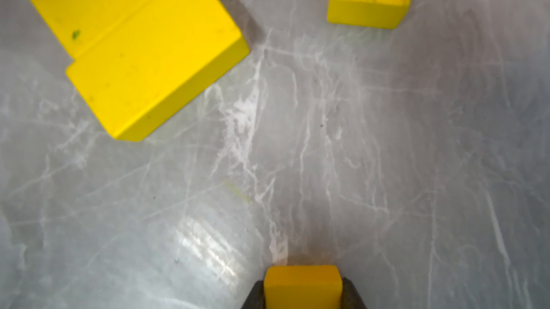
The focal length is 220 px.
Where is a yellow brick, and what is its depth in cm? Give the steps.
Pixel: (177, 44)
Opposite edges: (93, 111), (223, 7)
Size in pixels = √((223 − 93)² + (111 − 7)²) = 166 px
Actual size ≈ 6.1 cm
Distance = focal length × actual size / size in pixels = 220 × 6.1 / 166 = 8.1 cm
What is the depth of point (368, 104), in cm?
10.0
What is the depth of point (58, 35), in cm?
8.3
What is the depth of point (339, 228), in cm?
10.1
